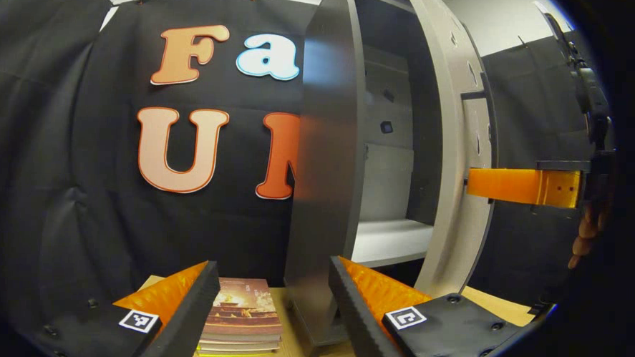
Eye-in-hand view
Straight-line distance, the white shelf at column 389, row 239 to the dark grey cabinet at column 321, row 172? No need to be exact. Tell me briefly. Roughly 22 cm in a straight line.
Which is nearer in depth, the dark grey cabinet at column 321, row 172 or the point at column 163, row 126? Tell me briefly. the dark grey cabinet at column 321, row 172
Compute the depth of the point at column 167, row 273 in camera coordinates. No need to be exact. Tell me briefly. About 62 cm.
Along the viewing direction, how far away is the point at column 220, row 125? No need to be exact. Tell me briefly. The point at column 220, row 125 sits about 64 cm away.
